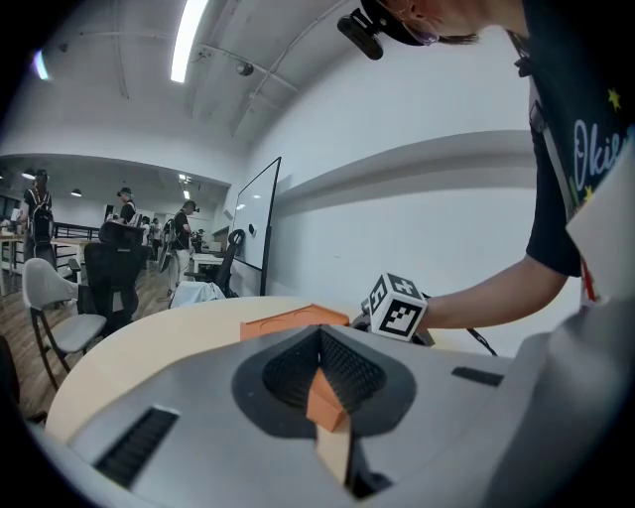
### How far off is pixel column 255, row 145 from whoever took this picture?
2335 mm

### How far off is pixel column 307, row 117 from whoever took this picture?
1120 mm

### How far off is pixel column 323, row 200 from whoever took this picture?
1078 mm

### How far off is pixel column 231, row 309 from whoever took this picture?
542 mm

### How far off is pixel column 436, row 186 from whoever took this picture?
541 mm

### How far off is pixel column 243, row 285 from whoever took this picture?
2252 mm

